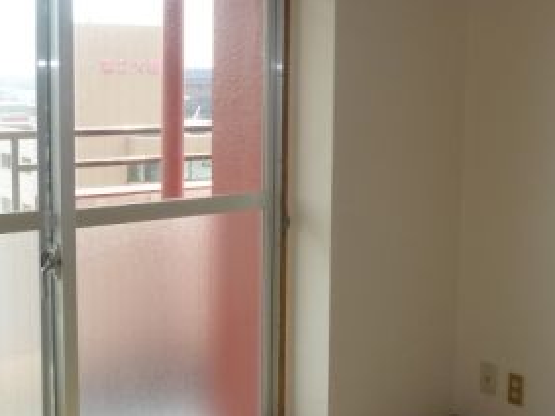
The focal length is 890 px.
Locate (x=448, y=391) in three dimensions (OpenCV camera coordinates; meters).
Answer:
(0.75, 0.81, 3.95)

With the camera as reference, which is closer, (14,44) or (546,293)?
(14,44)

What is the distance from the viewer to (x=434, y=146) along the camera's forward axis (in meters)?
3.70

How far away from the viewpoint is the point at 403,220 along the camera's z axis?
11.9 feet

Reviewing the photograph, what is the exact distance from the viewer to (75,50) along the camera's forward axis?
2.98m

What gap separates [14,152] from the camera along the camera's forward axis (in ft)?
9.62

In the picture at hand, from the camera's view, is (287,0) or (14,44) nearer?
(14,44)

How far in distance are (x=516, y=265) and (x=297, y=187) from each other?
96 cm

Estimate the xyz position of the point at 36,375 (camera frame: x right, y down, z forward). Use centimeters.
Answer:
(-82, 57, 305)

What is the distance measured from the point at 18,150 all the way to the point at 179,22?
2.49 ft

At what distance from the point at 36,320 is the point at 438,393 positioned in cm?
181

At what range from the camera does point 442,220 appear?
12.4 ft

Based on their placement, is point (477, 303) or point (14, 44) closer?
point (14, 44)

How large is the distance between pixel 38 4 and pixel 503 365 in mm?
2335

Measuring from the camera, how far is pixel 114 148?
3132 millimetres

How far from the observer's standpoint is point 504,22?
3.60m

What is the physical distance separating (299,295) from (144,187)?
804mm

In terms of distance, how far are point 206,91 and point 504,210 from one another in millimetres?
1328

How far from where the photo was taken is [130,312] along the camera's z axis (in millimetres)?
3245

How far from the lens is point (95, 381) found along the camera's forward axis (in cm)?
319

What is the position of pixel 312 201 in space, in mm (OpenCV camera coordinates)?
(138, -28, 3481)
